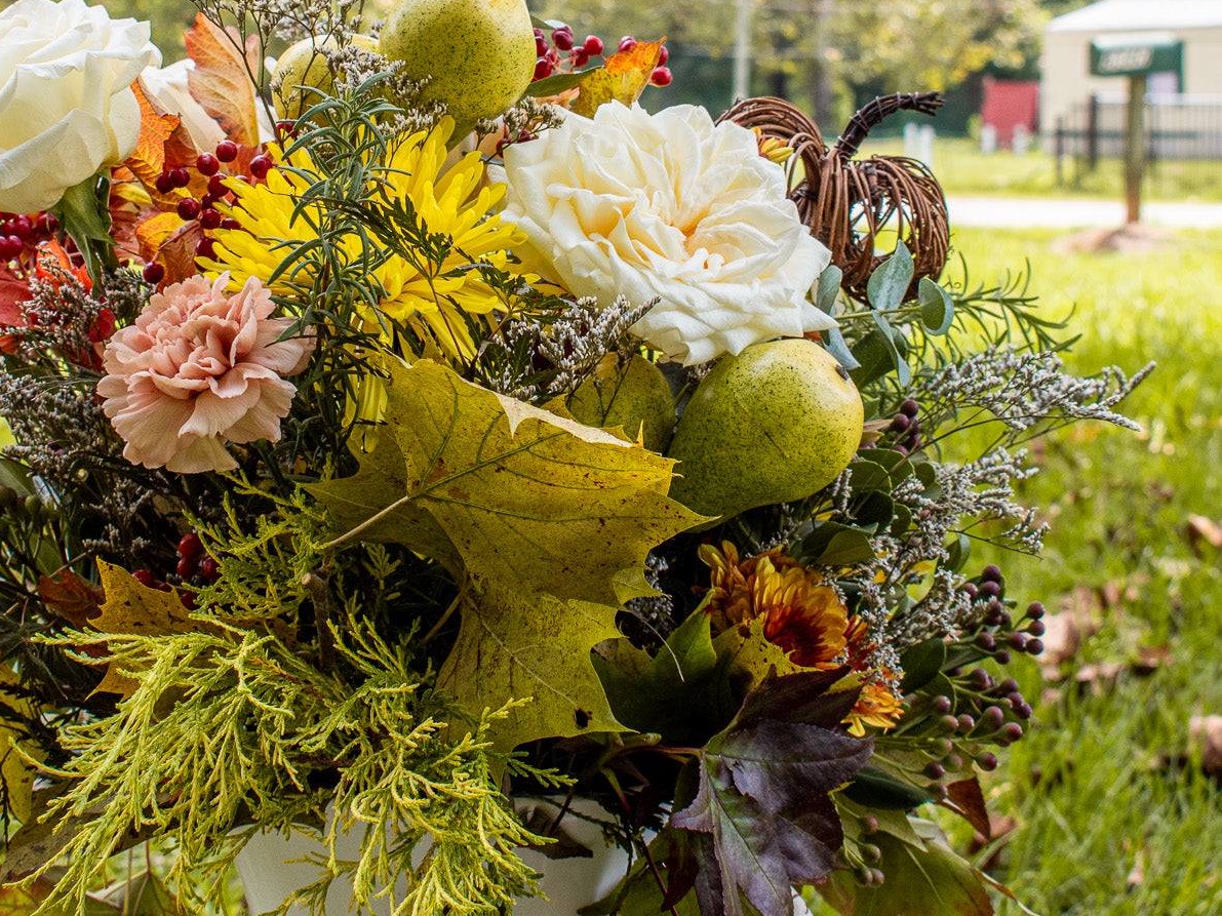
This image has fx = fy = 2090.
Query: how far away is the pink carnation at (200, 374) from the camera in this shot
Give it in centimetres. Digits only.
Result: 70.3
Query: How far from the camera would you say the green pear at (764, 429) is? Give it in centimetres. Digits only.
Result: 75.1
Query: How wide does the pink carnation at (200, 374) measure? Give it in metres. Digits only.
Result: 0.066
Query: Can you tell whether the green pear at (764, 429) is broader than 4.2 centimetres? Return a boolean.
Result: true
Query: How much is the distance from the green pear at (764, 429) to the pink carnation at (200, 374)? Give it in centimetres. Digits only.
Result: 20.3
